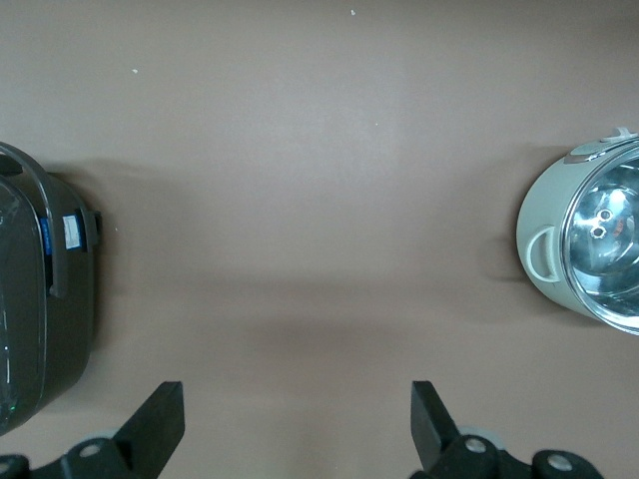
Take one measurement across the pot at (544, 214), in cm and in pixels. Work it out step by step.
Actual span ≈ 22.2 cm
Opposite edges: (577, 147), (577, 311)
Apparent span = 311 - 147 = 164 px
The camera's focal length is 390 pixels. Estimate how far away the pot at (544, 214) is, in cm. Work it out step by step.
Distance = focal length × actual span / apparent span = 390 × 22.2 / 164 = 52.8 cm
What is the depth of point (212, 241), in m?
0.612
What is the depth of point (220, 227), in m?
0.609
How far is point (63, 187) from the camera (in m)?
0.534
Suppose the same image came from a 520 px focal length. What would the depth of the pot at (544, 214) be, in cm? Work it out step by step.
Distance = focal length × actual span / apparent span = 520 × 22.2 / 164 = 70.4 cm
